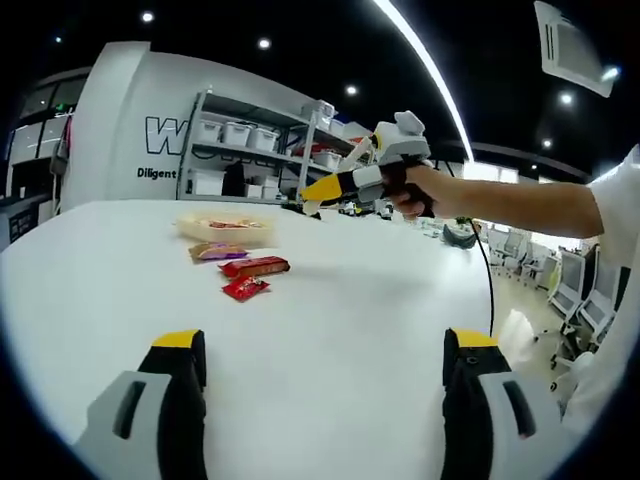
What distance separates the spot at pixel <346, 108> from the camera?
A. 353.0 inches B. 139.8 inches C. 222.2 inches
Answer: B
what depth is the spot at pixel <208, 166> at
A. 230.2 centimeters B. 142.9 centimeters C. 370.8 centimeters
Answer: A
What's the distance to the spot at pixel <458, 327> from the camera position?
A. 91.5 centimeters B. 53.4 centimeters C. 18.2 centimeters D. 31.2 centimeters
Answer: C
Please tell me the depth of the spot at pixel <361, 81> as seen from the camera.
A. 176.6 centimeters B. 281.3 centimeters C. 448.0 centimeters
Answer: B
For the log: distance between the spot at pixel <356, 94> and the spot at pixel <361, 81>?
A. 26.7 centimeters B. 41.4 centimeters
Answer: B
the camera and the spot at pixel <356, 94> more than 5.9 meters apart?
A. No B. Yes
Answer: A
